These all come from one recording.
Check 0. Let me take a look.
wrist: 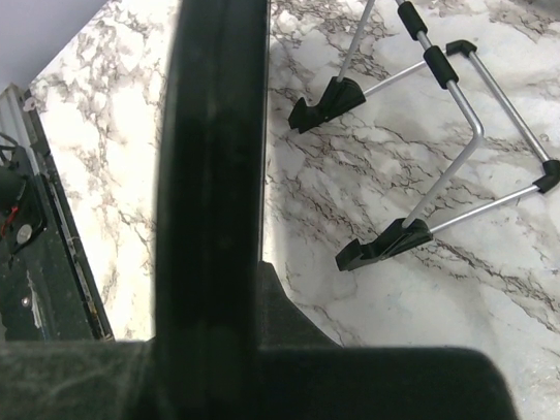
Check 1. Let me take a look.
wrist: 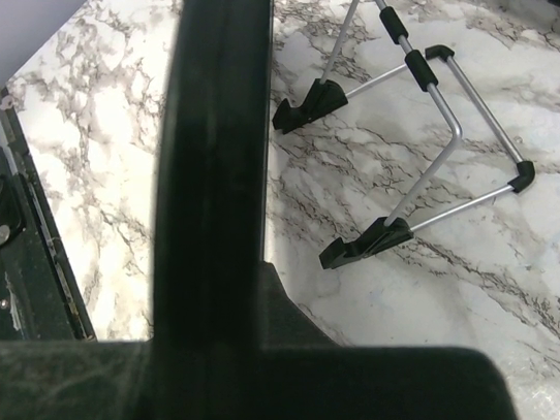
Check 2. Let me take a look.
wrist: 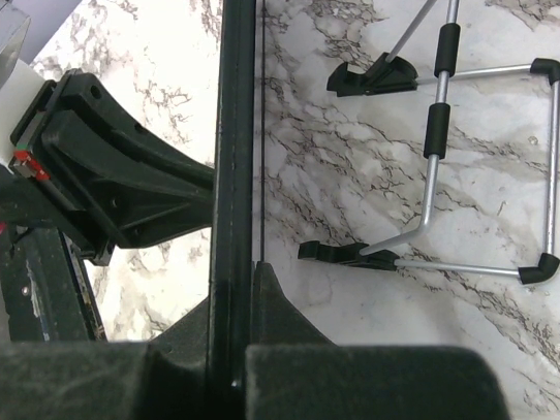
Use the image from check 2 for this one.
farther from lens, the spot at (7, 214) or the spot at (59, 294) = the spot at (59, 294)
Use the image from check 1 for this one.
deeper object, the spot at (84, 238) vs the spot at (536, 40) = the spot at (84, 238)
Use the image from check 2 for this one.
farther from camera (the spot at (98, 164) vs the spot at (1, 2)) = the spot at (98, 164)
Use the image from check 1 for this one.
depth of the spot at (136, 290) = 41.5 cm
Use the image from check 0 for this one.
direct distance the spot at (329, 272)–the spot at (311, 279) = 1.6 cm
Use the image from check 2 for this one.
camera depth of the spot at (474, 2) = 33.5 cm
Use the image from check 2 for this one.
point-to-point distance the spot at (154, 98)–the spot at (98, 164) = 32.7 cm
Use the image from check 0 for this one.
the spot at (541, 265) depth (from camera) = 27.6 cm
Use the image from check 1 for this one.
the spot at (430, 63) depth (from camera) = 37.6 cm
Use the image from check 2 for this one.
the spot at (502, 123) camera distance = 29.6 cm
